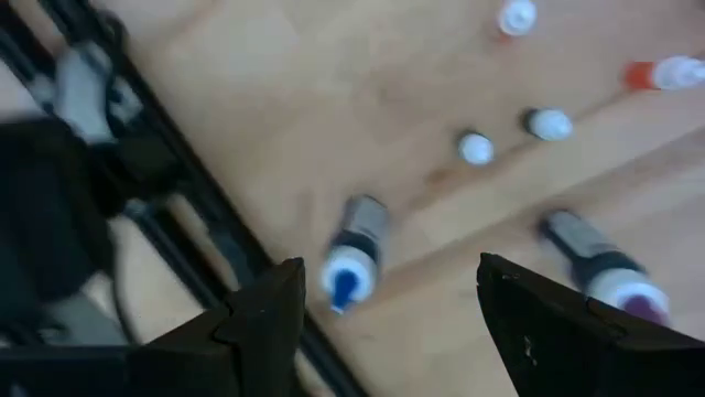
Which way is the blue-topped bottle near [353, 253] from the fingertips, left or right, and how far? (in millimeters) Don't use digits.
left by twelve millimetres
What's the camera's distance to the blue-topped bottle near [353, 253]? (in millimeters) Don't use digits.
two hundred thirteen millimetres
